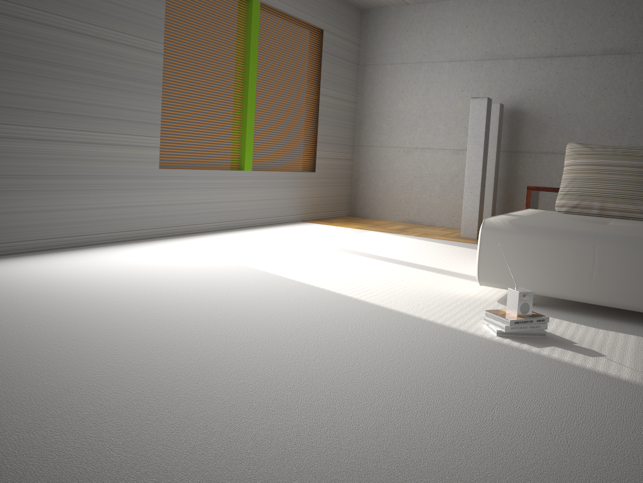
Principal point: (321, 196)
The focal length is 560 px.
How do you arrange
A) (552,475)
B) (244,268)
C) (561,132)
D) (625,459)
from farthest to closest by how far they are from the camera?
(561,132)
(244,268)
(625,459)
(552,475)

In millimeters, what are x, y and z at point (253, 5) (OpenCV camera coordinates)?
(-760, -2155, 6251)

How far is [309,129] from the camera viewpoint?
7567 mm

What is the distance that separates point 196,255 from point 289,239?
134 centimetres

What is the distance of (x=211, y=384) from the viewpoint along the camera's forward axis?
6.63ft

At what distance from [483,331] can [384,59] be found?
6016 mm

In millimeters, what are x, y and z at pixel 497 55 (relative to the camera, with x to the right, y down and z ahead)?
(2338, -1880, 7395)

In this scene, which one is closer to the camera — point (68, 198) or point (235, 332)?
point (235, 332)

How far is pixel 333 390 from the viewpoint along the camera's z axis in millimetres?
2028

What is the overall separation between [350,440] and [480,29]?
22.5 ft

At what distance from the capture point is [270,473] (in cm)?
147

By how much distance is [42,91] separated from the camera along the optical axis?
4.23 metres

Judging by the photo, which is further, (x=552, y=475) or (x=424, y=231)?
(x=424, y=231)

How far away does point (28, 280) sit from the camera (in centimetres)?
339

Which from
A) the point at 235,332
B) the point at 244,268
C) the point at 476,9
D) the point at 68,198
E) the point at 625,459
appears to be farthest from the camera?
the point at 476,9

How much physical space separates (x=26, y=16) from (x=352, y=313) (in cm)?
322

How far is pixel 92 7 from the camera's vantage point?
453 cm

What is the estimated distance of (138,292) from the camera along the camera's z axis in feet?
10.7

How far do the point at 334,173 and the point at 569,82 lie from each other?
10.9 feet

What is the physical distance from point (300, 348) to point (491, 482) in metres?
1.12

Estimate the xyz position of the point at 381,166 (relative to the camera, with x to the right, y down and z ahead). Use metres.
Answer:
(0.90, -0.45, 8.32)

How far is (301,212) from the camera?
24.4ft

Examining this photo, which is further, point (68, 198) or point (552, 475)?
point (68, 198)
